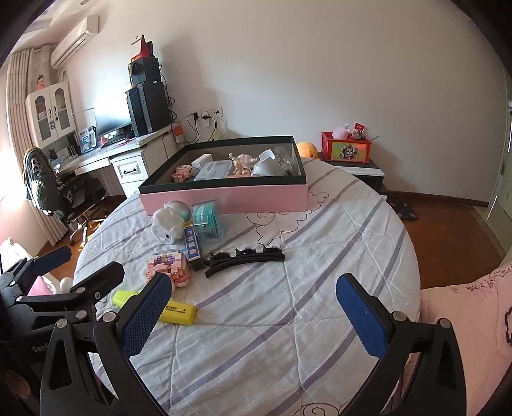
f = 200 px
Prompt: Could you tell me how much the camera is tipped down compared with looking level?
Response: 34°

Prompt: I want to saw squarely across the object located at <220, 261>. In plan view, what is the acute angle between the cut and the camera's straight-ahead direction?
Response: 12°

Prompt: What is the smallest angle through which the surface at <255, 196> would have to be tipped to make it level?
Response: 89°

